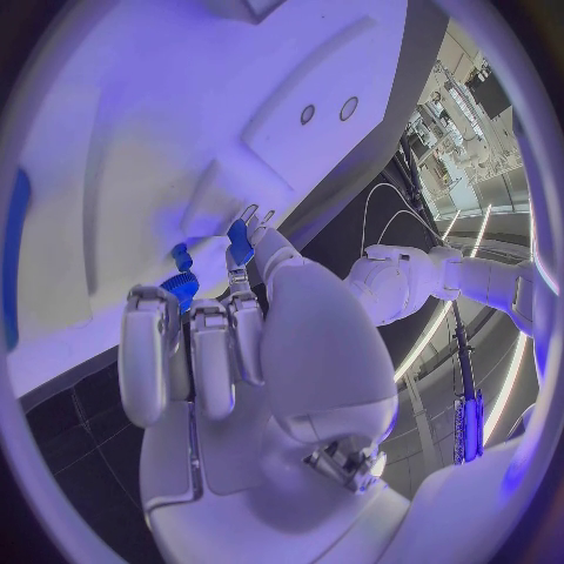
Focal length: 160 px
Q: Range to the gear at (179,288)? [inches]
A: 5.8 inches
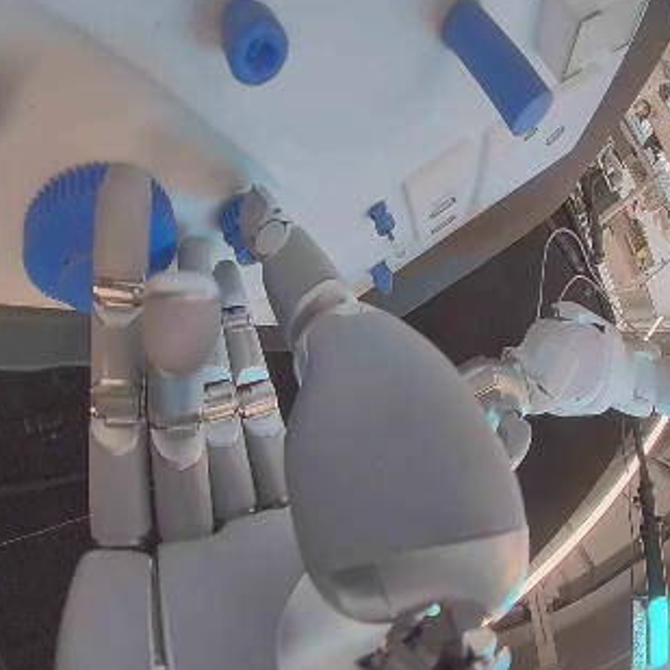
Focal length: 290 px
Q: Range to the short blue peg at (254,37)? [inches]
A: 2.0 inches
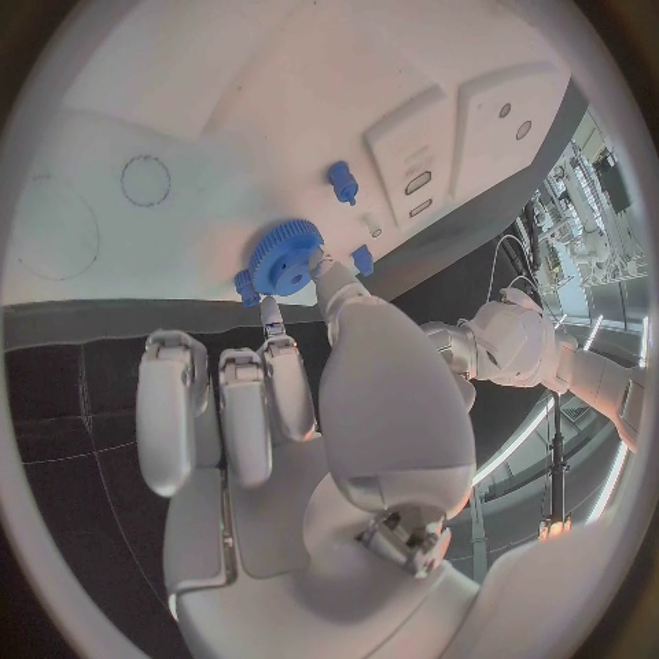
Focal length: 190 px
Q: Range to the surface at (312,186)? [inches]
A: 4.0 inches
